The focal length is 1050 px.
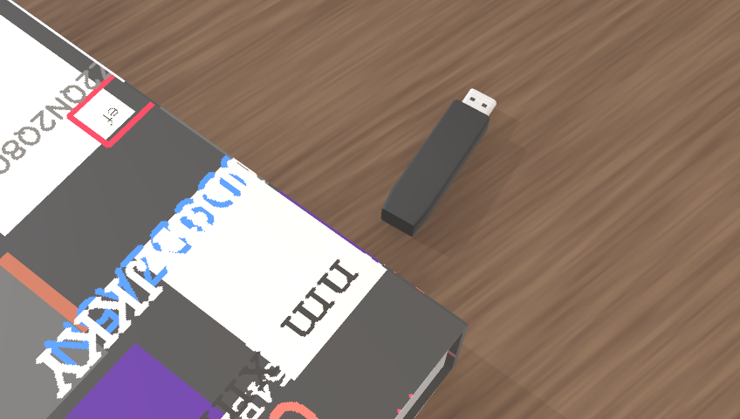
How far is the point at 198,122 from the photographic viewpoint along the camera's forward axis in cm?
28.4

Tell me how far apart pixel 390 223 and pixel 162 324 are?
69mm

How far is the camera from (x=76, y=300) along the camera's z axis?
0.230 meters

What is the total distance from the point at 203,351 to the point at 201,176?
0.141ft

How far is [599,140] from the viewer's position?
0.285 m

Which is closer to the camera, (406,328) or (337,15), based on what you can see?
(406,328)

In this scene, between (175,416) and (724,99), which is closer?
(175,416)

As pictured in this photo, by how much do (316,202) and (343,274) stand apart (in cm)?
4.3

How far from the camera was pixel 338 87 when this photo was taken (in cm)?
29.0

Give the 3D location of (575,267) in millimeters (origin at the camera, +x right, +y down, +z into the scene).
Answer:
(52, 15, 267)

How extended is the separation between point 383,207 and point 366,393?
5.9 centimetres

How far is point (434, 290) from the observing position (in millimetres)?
263

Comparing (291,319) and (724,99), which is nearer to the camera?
(291,319)

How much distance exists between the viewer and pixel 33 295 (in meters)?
0.230

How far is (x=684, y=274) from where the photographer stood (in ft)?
0.878

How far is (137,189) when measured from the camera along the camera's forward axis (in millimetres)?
243

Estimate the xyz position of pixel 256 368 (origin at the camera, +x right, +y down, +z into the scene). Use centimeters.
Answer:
(-2.4, 3.4, 22.4)
